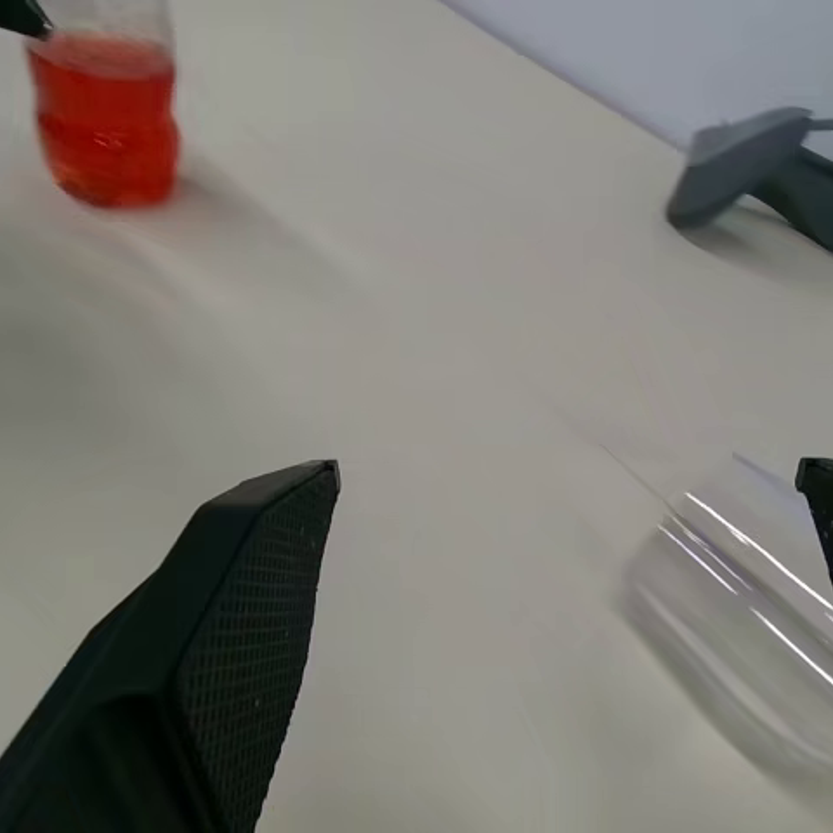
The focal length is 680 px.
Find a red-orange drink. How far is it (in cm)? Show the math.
Location: (103, 85)
Edges: (100, 33), (109, 205)
Size in the image = sqrt((109 - 100)^2 + (205 - 33)^2) = 172 px
Physical size ≈ 7.9 cm
Depth = focal length * physical size / size in the image = 680 * 7.9 / 172 = 31.2 cm
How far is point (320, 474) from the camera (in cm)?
9.7
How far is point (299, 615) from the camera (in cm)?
8.3
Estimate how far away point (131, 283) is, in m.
0.313
